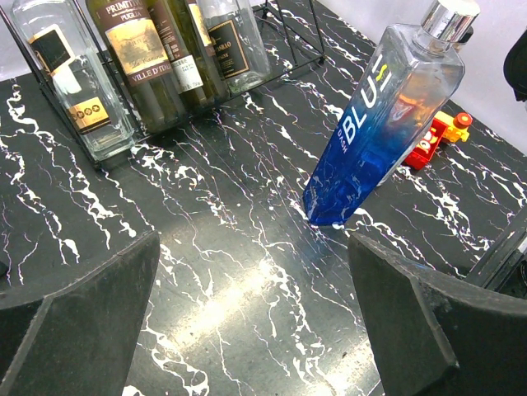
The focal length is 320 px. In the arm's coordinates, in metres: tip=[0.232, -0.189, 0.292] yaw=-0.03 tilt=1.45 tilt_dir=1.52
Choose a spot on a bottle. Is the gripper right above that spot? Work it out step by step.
Bottle: pixel (414, 72)
Where the gripper would land: (217, 342)
Error right in the image ≈ 0.129 m
Error up in the image ≈ 0.159 m
Image right, in the arm's axes = (cos(yaw), sin(yaw)) = (cos(-0.03), sin(-0.03)) = (1.000, -0.030)
Image up, in the arm's axes = (-sin(yaw), cos(yaw)) = (0.030, 1.000)
Move = error right × image right + error up × image up = 0.129 × (1.000, -0.030) + 0.159 × (0.030, 1.000) = (0.134, 0.155) m
Target = tip + move = (0.232, -0.189) + (0.134, 0.155) = (0.366, -0.034) m
Distance to move = √(0.134² + 0.155²) = 0.205 m
Lined up (within 0.02 m)? 0.205 ≥ 0.02, so no
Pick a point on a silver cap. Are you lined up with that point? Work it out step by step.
Silver cap: pixel (449, 18)
Where the gripper would land: (217, 342)
Error right in the image ≈ 0.137 m
Error up in the image ≈ 0.172 m
Image right, in the arm's axes = (cos(yaw), sin(yaw)) = (cos(-0.03), sin(-0.03)) = (1.000, -0.030)
Image up, in the arm's axes = (-sin(yaw), cos(yaw)) = (0.030, 1.000)
Move = error right × image right + error up × image up = 0.137 × (1.000, -0.030) + 0.172 × (0.030, 1.000) = (0.142, 0.168) m
Target = tip + move = (0.232, -0.189) + (0.142, 0.168) = (0.374, -0.021) m
Distance to move = √(0.142² + 0.168²) = 0.220 m
Lined up (within 0.02 m)? 0.220 ≥ 0.02, so no
